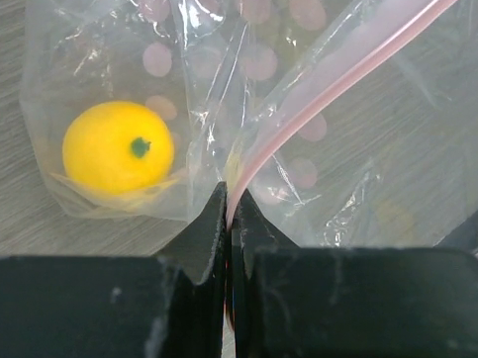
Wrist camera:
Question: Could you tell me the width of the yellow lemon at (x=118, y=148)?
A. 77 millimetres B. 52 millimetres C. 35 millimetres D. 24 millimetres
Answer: A. 77 millimetres

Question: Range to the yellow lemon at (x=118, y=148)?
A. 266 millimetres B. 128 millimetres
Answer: A. 266 millimetres

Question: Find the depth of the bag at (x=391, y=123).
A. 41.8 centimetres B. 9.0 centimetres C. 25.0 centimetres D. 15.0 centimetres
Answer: A. 41.8 centimetres

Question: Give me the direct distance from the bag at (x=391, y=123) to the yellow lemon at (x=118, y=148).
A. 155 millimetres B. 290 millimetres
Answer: B. 290 millimetres

